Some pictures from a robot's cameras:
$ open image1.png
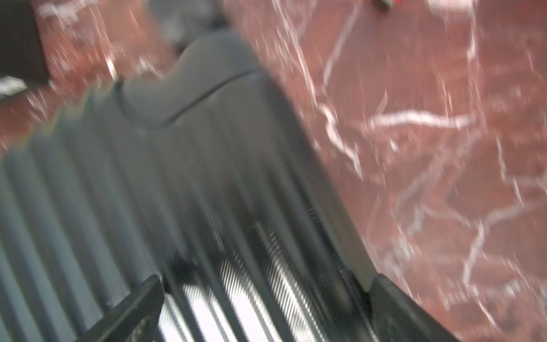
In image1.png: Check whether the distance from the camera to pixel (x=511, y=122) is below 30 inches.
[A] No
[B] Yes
B
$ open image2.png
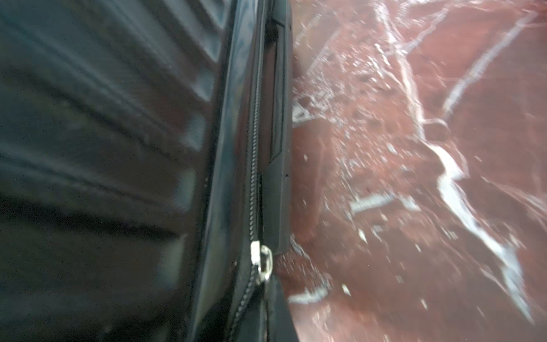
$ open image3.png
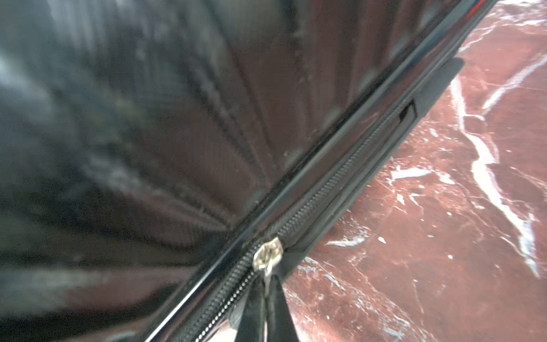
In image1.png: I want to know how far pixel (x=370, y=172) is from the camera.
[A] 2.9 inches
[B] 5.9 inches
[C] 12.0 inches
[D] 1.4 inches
C
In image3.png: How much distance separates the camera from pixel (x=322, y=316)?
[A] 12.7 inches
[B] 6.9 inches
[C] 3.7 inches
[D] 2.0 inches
B
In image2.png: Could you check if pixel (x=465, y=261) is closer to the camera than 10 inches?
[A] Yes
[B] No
A
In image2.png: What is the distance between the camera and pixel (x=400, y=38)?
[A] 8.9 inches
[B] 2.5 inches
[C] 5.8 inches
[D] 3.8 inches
A
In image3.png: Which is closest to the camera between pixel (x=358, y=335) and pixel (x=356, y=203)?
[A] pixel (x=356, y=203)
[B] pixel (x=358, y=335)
B
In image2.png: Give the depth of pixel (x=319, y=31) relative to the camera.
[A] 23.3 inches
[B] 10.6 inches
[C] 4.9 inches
B
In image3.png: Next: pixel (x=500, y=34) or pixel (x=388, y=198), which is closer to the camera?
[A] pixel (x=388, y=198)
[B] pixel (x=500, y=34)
A
